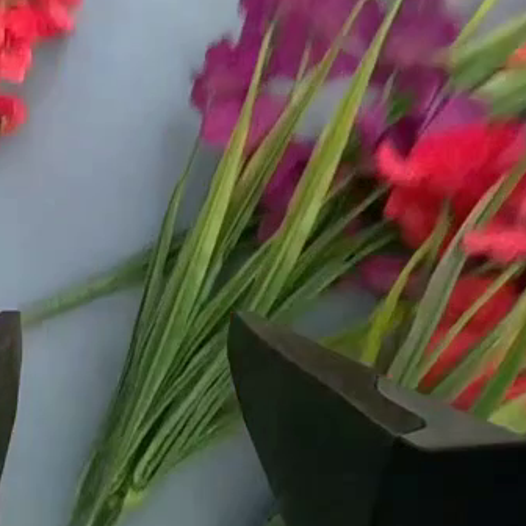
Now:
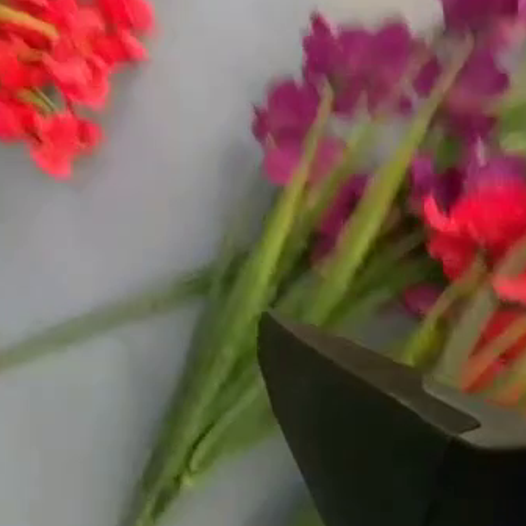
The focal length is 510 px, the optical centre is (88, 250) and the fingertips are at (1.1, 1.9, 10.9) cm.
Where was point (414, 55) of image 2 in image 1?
[353, 5]
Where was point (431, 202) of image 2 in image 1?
[385, 152]
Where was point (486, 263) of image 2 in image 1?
[450, 221]
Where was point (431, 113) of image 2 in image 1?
[376, 53]
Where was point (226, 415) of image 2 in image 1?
[170, 418]
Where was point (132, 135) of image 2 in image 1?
[61, 111]
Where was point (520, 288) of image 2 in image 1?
[490, 243]
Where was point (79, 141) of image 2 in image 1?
[0, 117]
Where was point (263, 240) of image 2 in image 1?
[206, 211]
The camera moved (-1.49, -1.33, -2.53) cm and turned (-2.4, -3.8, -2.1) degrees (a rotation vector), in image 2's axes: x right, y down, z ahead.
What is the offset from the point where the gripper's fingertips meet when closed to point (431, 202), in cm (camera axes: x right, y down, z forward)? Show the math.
In image 1: (385, 152)
Lens distortion: small
Corrected for the turn = (385, 152) rotated by (2.4, 3.8, 2.1) degrees = (439, 137)
Parallax in y = 137 - 202 = -65 px
Pixels from centre = 137 - 250 = -113 px
Depth = (focal length * move down - pixels from centre * move ahead) / parallax = (510 * (-1.33) - (-113) * (-2.53)) / (-65) = (-678.3 - 285.89) / (-65) = -964.19 / (-65) = 14.8 cm
Right of the camera = (x - centre x) * depth / focal length = (431 - 88) * 14.8 / 510 = 10.0 cm
Down from the camera = (y - centre y) * depth / focal length = (202 - 250) * 14.8 / 510 = -1.4 cm
Offset = (right, down, depth) - fingertips = (10.0, -1.4, 14.8) - (1.1, 1.9, 10.9) = (8.9, -3.3, 3.9) cm
Between the fingers? no
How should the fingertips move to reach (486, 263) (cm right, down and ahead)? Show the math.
In image 1: (450, 221)
Lens distortion: small
Corrected for the turn = (450, 221) rotated by (2.4, 3.8, 2.1) degrees = (506, 212)
Parallax in y = 212 - 263 = -51 px
Pixels from centre = 212 - 250 = -38 px
Depth = (focal length * move down - pixels from centre * move ahead) / parallax = (510 * (-1.33) - (-38) * (-2.53)) / (-51) = (-678.3 - 96.14) / (-51) = -774.44 / (-51) = 15.2 cm
Right of the camera = (x - centre x) * depth / focal length = (486 - 88) * 15.2 / 510 = 11.9 cm
Down from the camera = (y - centre y) * depth / focal length = (263 - 250) * 15.2 / 510 = 0.4 cm
Offset = (right, down, depth) - fingertips = (11.9, 0.4, 15.2) - (1.1, 1.9, 10.9) = (10.8, -1.5, 4.3) cm
Between the fingers? no
